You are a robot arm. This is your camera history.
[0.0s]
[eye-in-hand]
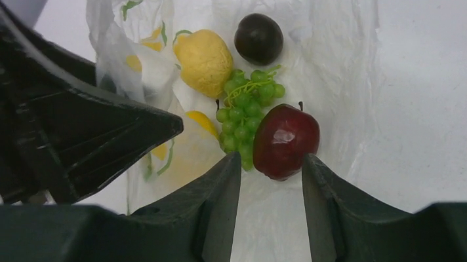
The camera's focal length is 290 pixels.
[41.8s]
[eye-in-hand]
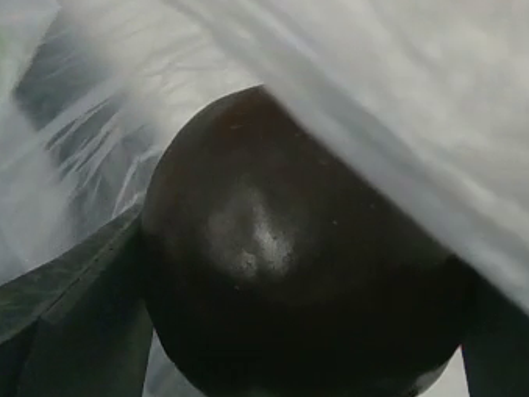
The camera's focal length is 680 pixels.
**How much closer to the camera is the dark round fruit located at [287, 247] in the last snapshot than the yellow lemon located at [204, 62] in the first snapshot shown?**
22.8 centimeters

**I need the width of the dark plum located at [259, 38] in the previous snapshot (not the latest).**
about 6.3 centimeters

